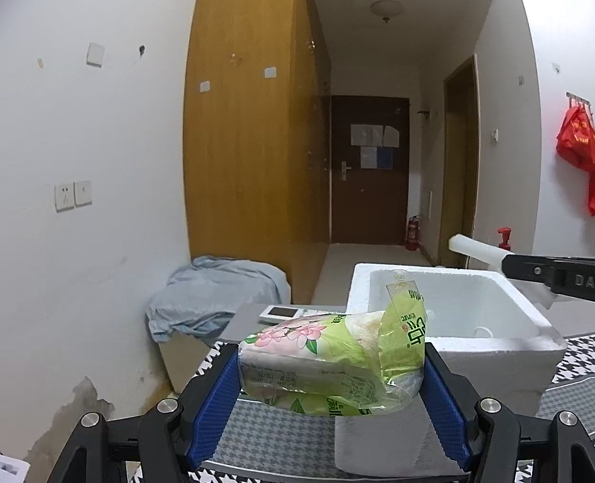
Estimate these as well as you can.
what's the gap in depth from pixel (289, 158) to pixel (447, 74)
0.8 m

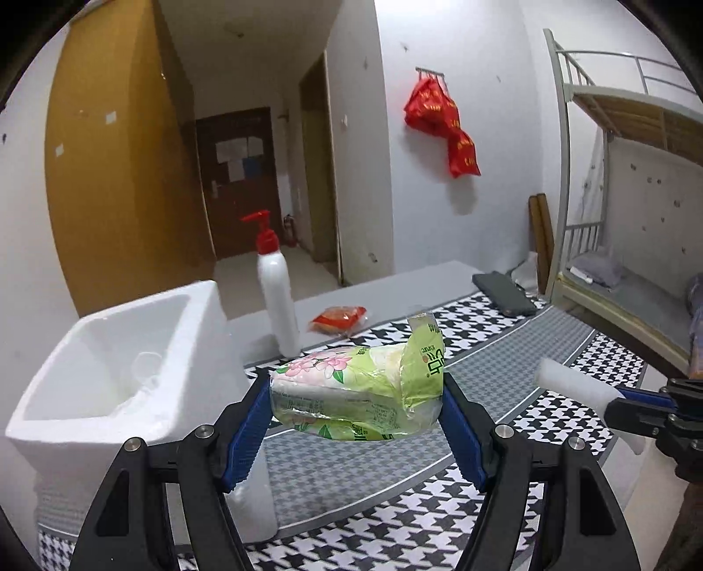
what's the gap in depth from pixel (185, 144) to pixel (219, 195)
1.1 m

